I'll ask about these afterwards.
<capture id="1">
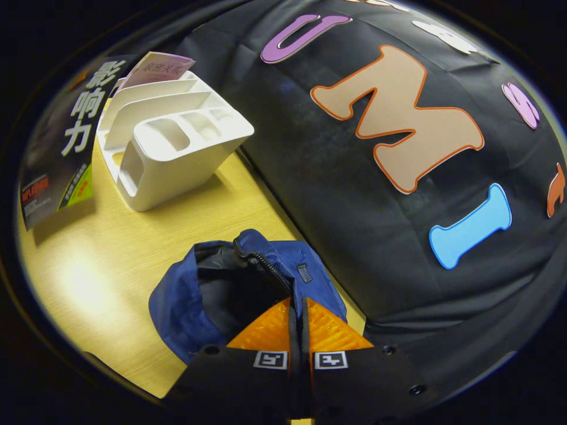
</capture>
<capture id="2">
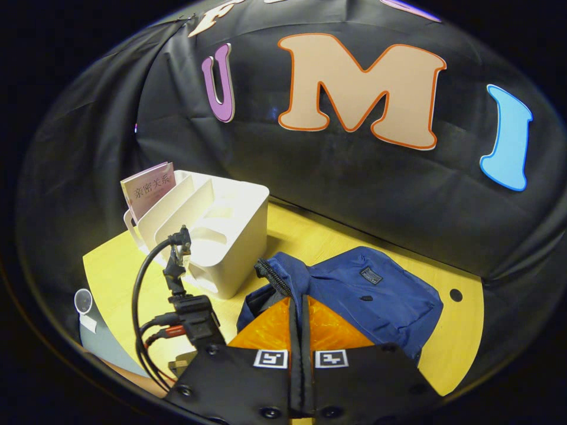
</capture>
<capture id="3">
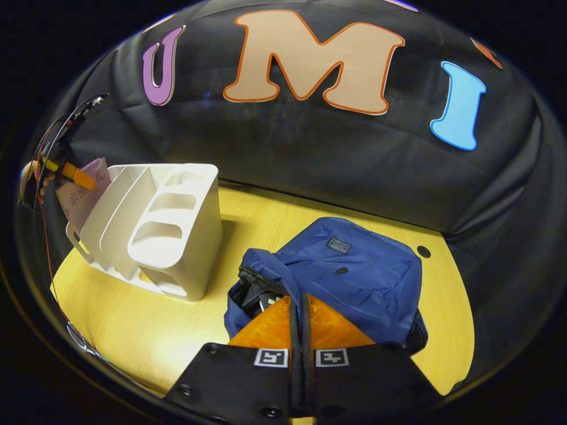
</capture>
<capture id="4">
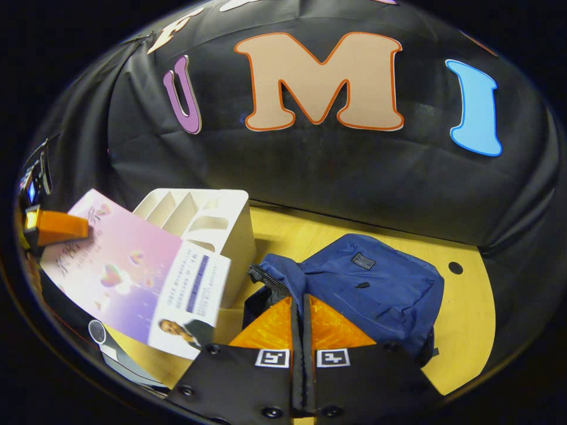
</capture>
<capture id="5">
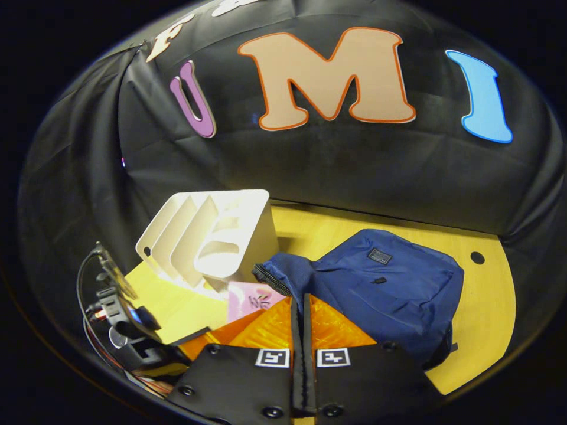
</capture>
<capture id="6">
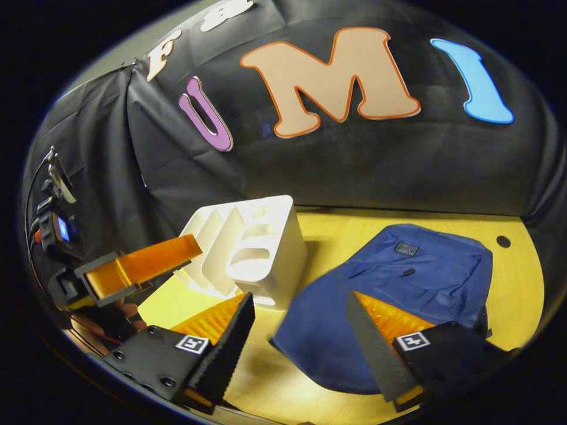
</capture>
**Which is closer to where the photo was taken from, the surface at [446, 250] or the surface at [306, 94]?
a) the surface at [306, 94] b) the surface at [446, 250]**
b

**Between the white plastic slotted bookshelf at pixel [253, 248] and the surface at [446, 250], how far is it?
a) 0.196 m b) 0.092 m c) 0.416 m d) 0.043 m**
c

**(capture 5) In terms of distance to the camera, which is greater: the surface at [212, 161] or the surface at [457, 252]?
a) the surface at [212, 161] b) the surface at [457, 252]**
a

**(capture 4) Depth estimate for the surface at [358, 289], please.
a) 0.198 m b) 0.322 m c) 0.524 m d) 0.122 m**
b

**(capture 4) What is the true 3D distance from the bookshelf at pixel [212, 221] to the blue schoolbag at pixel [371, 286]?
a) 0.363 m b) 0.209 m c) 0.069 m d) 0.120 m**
a

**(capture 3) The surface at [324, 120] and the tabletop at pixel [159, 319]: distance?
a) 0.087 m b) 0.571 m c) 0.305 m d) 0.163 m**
b

